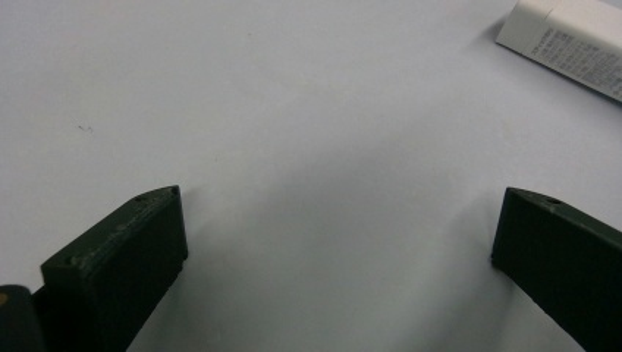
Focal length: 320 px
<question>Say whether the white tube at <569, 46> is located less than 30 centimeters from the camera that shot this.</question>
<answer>Yes.</answer>
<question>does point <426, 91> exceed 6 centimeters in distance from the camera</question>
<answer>Yes.</answer>
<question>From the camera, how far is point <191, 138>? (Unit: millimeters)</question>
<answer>119 millimeters.</answer>
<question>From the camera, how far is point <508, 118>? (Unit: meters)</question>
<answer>0.120 meters.</answer>
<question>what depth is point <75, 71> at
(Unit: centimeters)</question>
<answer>13.6 centimeters.</answer>
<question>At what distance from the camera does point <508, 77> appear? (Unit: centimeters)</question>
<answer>12.9 centimeters.</answer>
